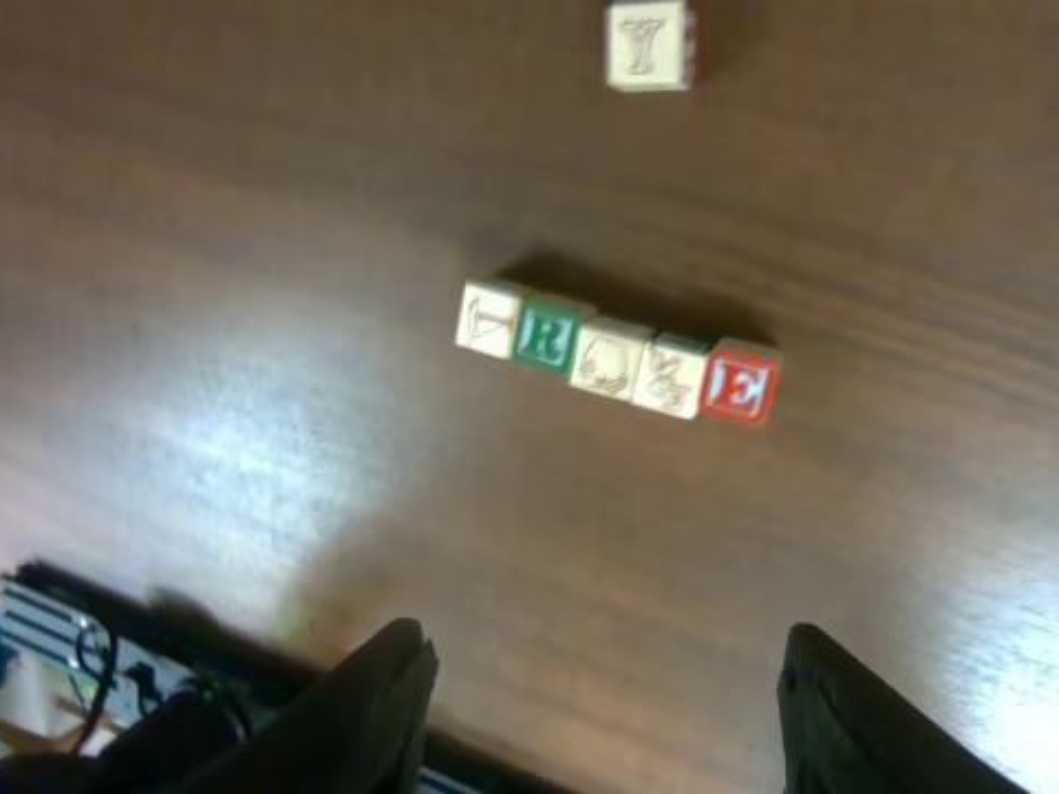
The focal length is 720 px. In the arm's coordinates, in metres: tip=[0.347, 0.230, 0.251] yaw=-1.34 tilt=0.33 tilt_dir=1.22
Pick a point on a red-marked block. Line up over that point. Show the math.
Red-marked block: pixel (746, 365)
Going straight down, the gripper lands at: (753, 341)
Offset right in the image ≈ -0.001 m
Offset up in the image ≈ -0.007 m
Image right, in the arm's axes = (cos(yaw), sin(yaw)) = (cos(-1.34), sin(-1.34)) = (0.229, -0.973)
Image up, in the arm's axes = (-sin(yaw), cos(yaw)) = (0.973, 0.229)
Move = offset right · image right + offset up · image up = -0.001 · (0.229, -0.973) + (-0.007) · (0.973, 0.229) = (-0.007, -0.001) m
New position = tip + move = (0.347, 0.230) + (-0.007, -0.001) = (0.340, 0.229) m
Distance to move = √((-0.007)² + (-0.001)²) = 0.007 m
Lined up before the move (within 0.02 m)? 0.007 < 0.02, so yes
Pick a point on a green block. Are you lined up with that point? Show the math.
Green block: pixel (550, 320)
Going straight down, the gripper lands at: (753, 341)
Offset right in the image ≈ -0.092 m
Offset up in the image ≈ 0.008 m
Image right, in the arm's axes = (cos(yaw), sin(yaw)) = (cos(-1.34), sin(-1.34)) = (0.229, -0.973)
Image up, in the arm's axes = (-sin(yaw), cos(yaw)) = (0.973, 0.229)
Move = offset right · image right + offset up · image up = -0.092 · (0.229, -0.973) + 0.008 · (0.973, 0.229) = (-0.013, 0.091) m
New position = tip + move = (0.347, 0.230) + (-0.013, 0.091) = (0.334, 0.321) m
Distance to move = √((-0.013)² + 0.091²) = 0.092 m
Lined up (within 0.02 m)? 0.092 ≥ 0.02, so no
